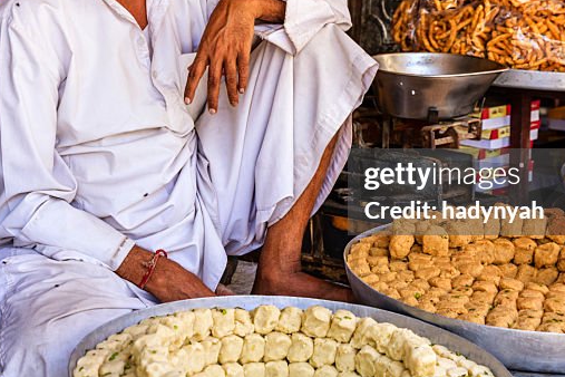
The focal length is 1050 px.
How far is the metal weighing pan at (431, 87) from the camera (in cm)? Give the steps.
Endpoints: (376, 70), (506, 69)
Physical size ≈ 30.9 cm
Size in the image = sqrt((506 - 376)^2 + (70 - 69)^2) = 130 px
Depth = focal length * physical size / size in the image = 1050 * 30.9 / 130 = 249.6 cm
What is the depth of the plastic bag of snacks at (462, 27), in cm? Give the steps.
Endpoints: (416, 23), (491, 31)
Physical size ≈ 22.3 cm
Size in the image = sqrt((491 - 416)^2 + (31 - 23)^2) = 75 px
Depth = focal length * physical size / size in the image = 1050 * 22.3 / 75 = 312.2 cm
